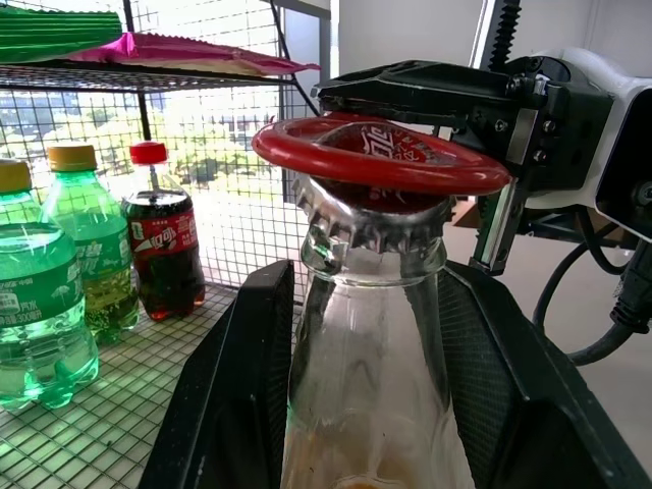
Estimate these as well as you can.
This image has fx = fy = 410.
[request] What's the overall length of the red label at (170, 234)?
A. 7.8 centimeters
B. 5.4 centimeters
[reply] B.
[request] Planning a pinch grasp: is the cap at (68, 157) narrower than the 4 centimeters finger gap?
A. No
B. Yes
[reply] B.
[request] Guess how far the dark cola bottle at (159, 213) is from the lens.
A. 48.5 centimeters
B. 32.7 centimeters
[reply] B.
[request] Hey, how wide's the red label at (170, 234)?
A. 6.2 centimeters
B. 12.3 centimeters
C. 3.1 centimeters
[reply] C.
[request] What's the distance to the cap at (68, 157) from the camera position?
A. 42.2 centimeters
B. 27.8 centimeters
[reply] B.
